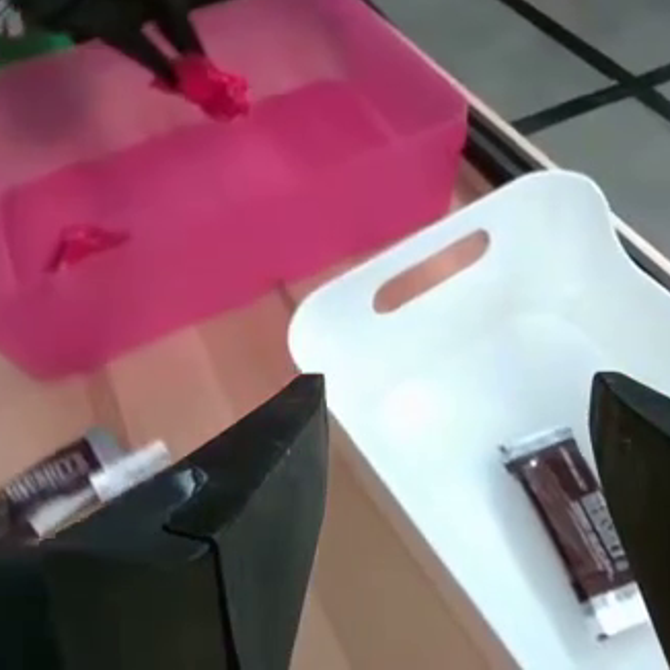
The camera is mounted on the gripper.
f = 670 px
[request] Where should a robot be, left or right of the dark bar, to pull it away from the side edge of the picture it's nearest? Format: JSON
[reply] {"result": "left"}
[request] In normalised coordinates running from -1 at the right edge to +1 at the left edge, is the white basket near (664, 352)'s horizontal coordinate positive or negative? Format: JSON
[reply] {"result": "negative"}
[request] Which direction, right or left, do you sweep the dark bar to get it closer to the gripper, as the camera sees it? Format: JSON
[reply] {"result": "left"}
